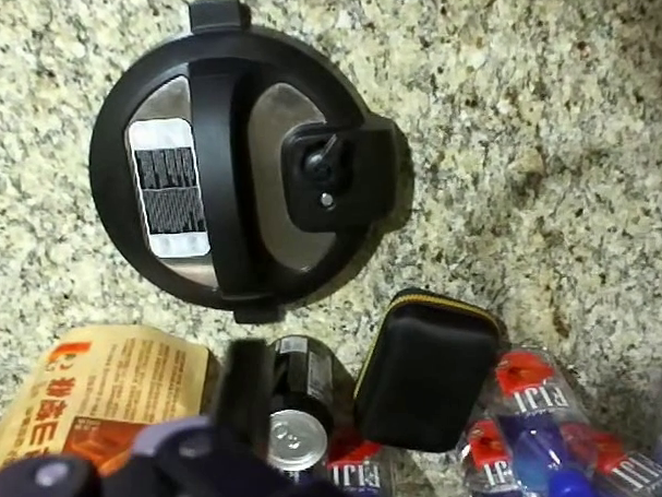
Camera-to-counter at (566, 174) range? Use a full sentence. Not visible? Then just say "none". In this image, the depth of the counter at (566, 174) is roughly 65.2 centimeters.
What's the depth to pixel (429, 251)? Use a full sentence. The estimated depth of pixel (429, 251) from the camera is 67.5 centimeters.
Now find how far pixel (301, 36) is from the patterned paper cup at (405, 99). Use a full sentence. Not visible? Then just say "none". none
